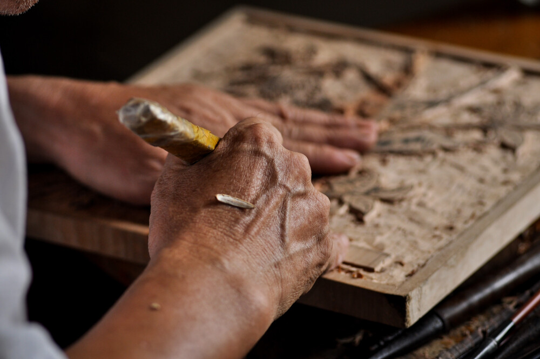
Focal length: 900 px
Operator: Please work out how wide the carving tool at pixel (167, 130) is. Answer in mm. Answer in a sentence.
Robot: In reality, the carving tool at pixel (167, 130) is 23 mm wide.
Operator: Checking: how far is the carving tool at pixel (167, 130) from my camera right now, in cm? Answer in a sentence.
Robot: The carving tool at pixel (167, 130) sits 57.3 cm from the camera.
